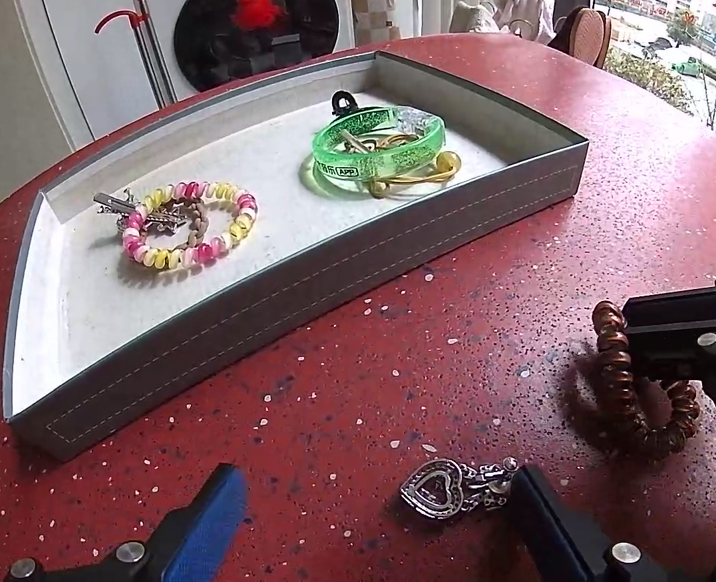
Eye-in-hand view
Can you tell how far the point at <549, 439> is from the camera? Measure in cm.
About 12.0 centimetres
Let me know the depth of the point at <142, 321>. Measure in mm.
About 170 millimetres
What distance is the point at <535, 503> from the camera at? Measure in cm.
About 8.4 centimetres
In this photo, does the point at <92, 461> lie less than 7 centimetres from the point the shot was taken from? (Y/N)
N
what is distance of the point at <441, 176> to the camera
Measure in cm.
About 20.0 centimetres
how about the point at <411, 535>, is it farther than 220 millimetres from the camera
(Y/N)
N
